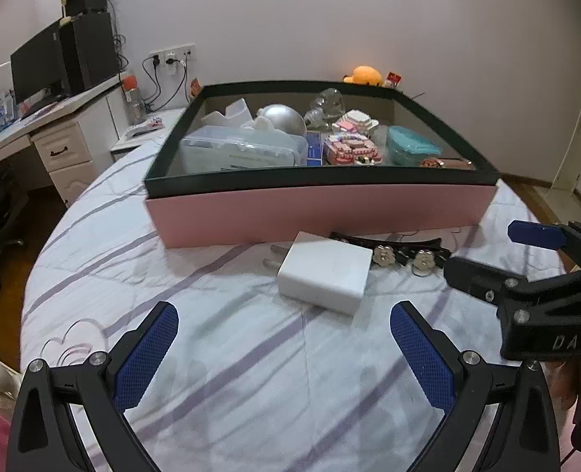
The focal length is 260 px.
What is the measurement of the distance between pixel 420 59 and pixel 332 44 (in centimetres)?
51.8

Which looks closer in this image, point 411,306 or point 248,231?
point 411,306

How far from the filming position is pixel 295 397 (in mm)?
110

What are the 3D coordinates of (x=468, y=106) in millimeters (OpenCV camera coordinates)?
(1178, -831, 1227)

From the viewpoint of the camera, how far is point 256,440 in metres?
0.092

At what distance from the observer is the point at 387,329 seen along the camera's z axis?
13.6cm

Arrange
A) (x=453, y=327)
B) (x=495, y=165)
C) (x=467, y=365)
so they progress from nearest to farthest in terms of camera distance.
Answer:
(x=467, y=365) < (x=453, y=327) < (x=495, y=165)

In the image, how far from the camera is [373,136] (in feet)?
0.993

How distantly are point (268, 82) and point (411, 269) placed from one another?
0.289m

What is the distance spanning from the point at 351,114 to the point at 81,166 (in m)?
1.051

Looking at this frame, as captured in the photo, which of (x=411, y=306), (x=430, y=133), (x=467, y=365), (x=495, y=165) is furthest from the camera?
(x=495, y=165)

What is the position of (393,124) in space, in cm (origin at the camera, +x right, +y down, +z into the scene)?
(15.5, -16.5, 33.6)

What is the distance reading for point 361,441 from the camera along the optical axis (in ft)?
0.302

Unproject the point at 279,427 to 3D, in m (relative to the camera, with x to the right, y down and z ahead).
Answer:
(-0.004, 0.091, 0.098)

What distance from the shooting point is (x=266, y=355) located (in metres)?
0.125

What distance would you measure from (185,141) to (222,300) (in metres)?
0.110

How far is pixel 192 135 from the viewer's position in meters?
0.163

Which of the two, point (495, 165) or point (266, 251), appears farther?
point (495, 165)

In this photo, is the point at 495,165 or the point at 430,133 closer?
the point at 430,133

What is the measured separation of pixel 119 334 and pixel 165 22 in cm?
136.7

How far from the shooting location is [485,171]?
158mm

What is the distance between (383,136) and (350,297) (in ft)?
0.828

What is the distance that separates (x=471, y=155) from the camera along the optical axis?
0.195 m
